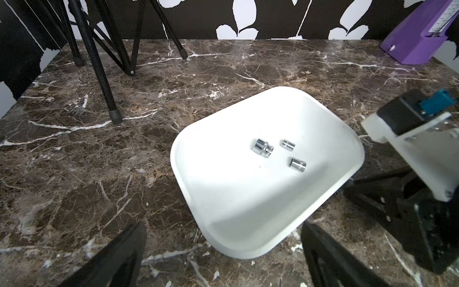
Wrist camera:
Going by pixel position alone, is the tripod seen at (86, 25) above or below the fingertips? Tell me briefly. In the frame, the tripod seen at (86, 25) is above the fingertips.
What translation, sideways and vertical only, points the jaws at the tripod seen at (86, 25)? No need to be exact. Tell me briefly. The move is 19 centimeters to the left and 12 centimeters up.
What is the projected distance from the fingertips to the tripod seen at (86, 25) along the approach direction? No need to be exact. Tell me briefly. Roughly 21 centimeters.
